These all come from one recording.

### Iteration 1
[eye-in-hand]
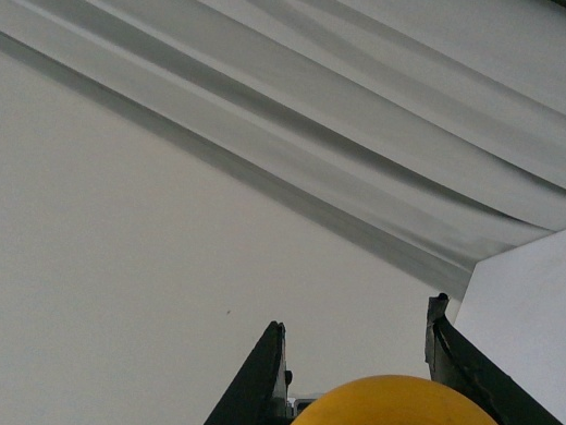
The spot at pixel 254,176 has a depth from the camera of 0.88 m.

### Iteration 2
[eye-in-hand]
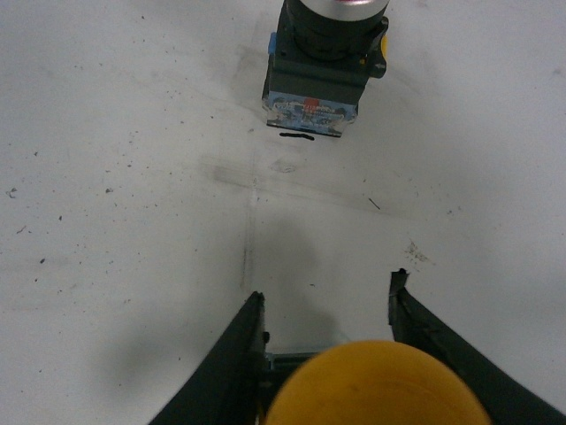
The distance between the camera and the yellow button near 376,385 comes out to 0.06 m.
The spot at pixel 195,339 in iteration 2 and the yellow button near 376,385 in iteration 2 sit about 0.08 m from each other.
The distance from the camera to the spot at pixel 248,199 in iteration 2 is 0.14 m.
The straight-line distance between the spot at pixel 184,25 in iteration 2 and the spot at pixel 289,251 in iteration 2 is 0.11 m.
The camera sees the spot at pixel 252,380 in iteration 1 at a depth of 0.08 m.
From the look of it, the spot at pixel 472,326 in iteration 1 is 0.76 m from the camera.
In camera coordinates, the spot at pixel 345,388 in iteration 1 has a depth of 0.06 m.
